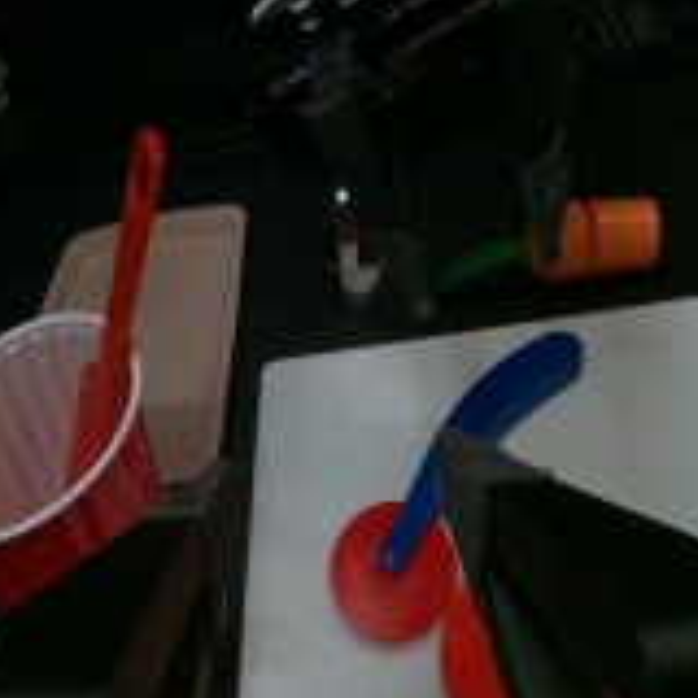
Input: Please tell me the depth of point [167, 111] as seen from the camera.
[a] 0.64 meters
[b] 0.10 meters
[c] 0.35 meters
[d] 0.19 meters
Output: a
Input: the depth at point [307, 551]?
[a] 0.34 meters
[b] 0.19 meters
[c] 0.63 meters
Output: a
Input: I'd like the distance from the camera to point [281, 346].
[a] 0.24 meters
[b] 0.83 meters
[c] 1.54 meters
[d] 0.44 meters
Output: d
